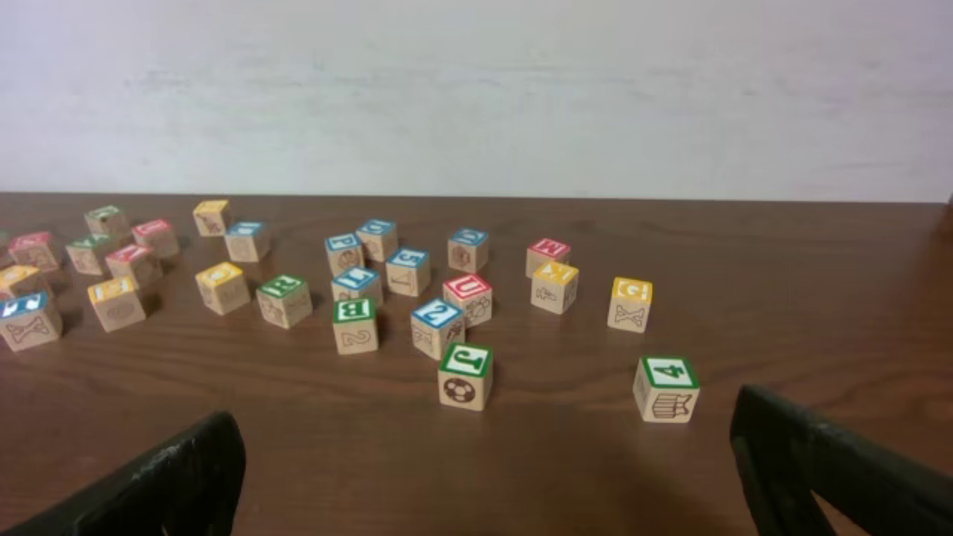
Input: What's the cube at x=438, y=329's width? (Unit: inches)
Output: 1.5
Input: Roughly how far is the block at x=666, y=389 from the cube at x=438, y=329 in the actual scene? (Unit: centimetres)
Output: 15.5
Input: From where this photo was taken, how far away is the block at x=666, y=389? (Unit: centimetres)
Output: 29.5
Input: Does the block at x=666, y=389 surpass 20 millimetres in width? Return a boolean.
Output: True
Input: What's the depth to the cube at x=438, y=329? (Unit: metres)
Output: 0.346
